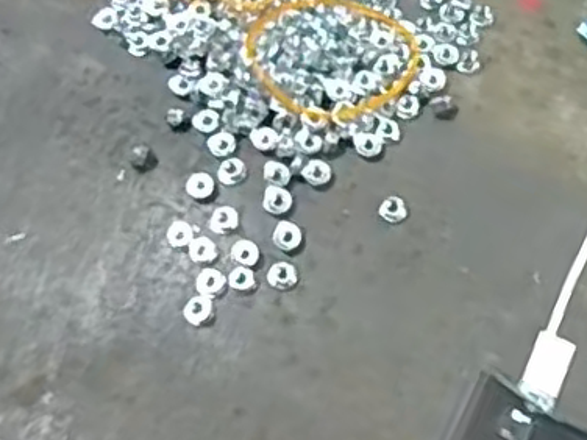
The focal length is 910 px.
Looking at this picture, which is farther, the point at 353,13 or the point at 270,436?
the point at 353,13

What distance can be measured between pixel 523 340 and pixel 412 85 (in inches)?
3.76

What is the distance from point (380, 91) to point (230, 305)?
90 mm

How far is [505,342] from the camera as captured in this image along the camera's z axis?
0.291 metres

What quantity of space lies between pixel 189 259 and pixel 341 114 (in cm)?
7.1

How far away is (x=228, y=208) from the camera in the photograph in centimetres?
31.2

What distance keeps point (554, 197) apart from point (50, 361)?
0.564ft

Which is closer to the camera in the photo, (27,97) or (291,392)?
(291,392)

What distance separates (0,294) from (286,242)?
0.313ft

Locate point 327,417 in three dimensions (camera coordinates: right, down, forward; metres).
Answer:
(0.011, 0.060, 0.289)

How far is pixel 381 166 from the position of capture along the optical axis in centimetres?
31.4

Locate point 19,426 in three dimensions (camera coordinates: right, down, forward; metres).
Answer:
(-0.083, 0.062, 0.295)

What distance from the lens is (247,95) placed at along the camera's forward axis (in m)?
0.322

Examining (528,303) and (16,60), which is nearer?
(528,303)

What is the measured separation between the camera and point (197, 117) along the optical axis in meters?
0.323

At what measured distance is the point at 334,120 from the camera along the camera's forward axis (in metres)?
0.316

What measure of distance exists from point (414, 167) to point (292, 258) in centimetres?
5.2

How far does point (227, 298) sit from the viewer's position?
302 mm

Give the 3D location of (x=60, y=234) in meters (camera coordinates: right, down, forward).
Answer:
(-0.078, 0.004, 0.318)

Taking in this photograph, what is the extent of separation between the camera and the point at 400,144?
0.315m

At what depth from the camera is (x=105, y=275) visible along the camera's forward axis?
31.1cm
